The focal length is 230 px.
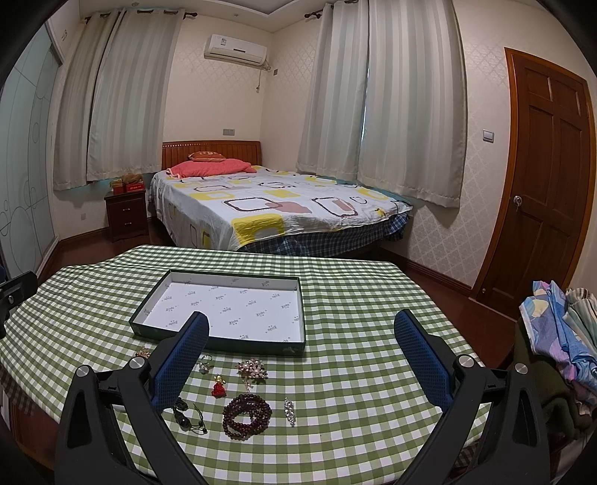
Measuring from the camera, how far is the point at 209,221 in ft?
2.962

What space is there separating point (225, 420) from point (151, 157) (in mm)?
2656

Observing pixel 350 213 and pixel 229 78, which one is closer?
pixel 350 213

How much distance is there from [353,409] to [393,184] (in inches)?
67.85

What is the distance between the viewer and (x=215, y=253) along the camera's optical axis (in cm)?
74.3

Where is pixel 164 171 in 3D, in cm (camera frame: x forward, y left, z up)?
(211.3, 152.9, 87.7)

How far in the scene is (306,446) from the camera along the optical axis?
0.213m

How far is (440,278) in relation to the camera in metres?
1.626

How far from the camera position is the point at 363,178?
192.7 cm

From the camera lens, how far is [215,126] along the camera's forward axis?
2.494 meters

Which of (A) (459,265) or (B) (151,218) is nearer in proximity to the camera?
(A) (459,265)

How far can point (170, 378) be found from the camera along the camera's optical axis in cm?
6.6

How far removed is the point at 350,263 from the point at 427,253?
4.135 ft

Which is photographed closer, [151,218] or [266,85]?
[151,218]

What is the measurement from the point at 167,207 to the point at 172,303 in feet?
4.541

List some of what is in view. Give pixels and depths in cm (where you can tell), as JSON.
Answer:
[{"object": "door", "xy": [541, 179]}, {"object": "empty shallow box", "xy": [228, 312], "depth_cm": 45.3}, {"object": "small silver charm", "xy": [204, 364], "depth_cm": 31.3}, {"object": "pearl brooch", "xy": [253, 368], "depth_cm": 31.3}, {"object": "dark cord pendant", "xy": [182, 419]}, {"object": "crystal pin", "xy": [289, 409], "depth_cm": 26.4}]

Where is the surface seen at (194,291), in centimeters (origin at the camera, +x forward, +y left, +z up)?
(50.2, 25.8, -10.0)

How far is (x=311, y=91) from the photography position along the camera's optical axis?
199.6 centimetres
